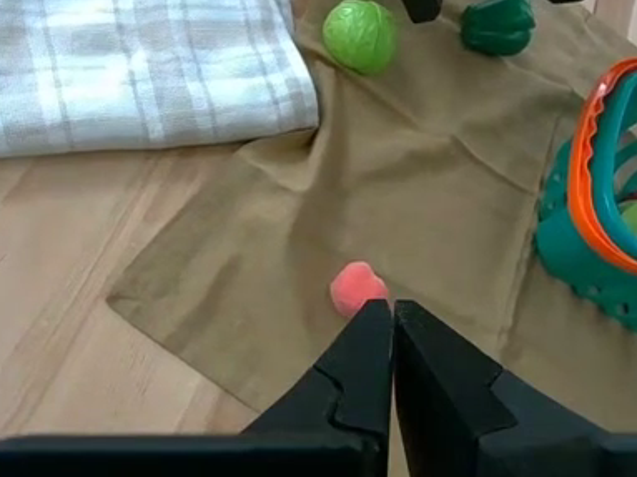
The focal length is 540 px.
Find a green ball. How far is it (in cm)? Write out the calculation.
Location: (360, 24)
Edges: (326, 17), (393, 51)
Span in pixels = sqrt((393 - 326)^2 + (51 - 17)^2) = 75 px
Physical span ≈ 5.0 cm
Distance from the camera = focal length * physical span / span in pixels = 540 * 5.0 / 75 = 36.0 cm
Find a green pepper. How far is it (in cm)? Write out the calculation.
Location: (498, 19)
Edges: (461, 24), (534, 24)
Span in pixels = 534 - 461 = 73 px
Physical span ≈ 5.6 cm
Distance from the camera = focal length * physical span / span in pixels = 540 * 5.6 / 73 = 41.4 cm
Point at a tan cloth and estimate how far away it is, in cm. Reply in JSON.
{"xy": [401, 190], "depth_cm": 37.1}
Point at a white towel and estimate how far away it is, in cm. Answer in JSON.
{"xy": [17, 40], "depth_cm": 28.6}
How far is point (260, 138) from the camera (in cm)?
33.3
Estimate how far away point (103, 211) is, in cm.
29.6
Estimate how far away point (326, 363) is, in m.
0.076
